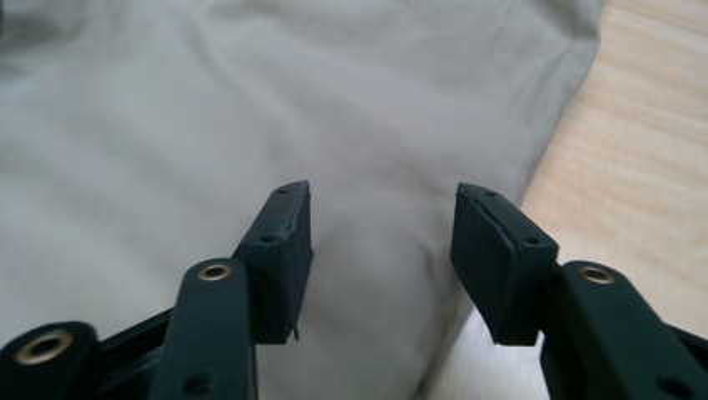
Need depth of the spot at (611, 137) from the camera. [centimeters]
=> 15.4
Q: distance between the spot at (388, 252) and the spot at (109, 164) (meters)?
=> 0.113
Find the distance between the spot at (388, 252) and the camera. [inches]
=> 4.1
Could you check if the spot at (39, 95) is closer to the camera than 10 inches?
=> yes
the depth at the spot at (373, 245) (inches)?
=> 4.2
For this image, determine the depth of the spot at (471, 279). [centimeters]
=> 8.9
